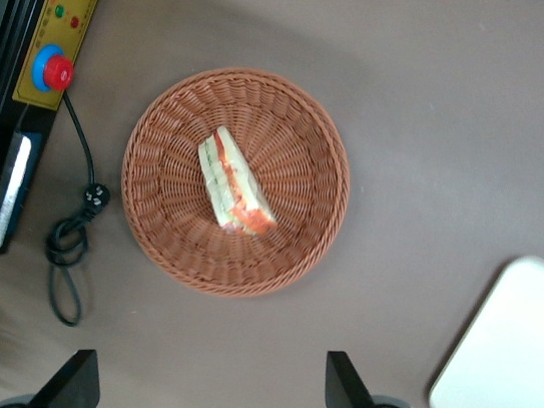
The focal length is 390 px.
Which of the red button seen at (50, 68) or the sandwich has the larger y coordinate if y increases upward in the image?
the red button

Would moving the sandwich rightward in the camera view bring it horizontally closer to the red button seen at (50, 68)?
no

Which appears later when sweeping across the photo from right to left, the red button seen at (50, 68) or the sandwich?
the red button

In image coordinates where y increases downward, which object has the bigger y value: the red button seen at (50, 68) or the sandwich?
the sandwich

